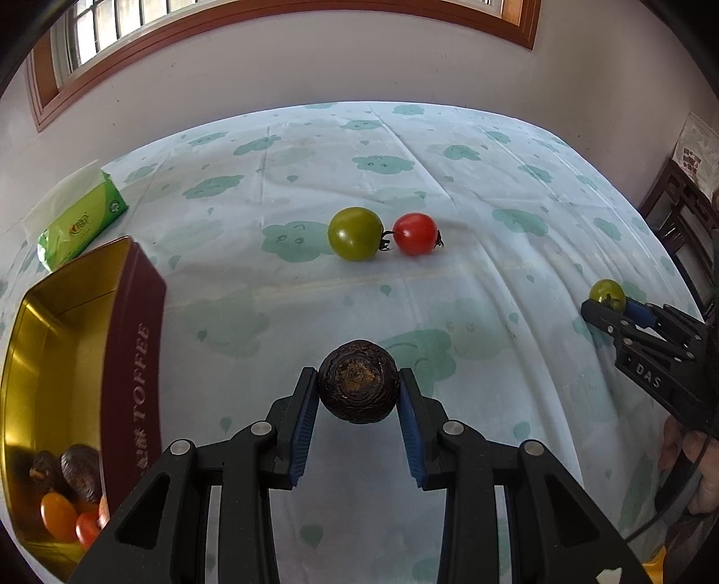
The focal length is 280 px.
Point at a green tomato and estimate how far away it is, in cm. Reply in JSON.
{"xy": [355, 230], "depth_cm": 16.9}
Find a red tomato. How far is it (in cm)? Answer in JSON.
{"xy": [415, 232], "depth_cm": 18.0}
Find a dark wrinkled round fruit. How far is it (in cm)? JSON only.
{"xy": [358, 380], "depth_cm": 10.1}
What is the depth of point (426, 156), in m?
0.289
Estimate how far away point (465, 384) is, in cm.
14.4
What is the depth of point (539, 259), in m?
0.201
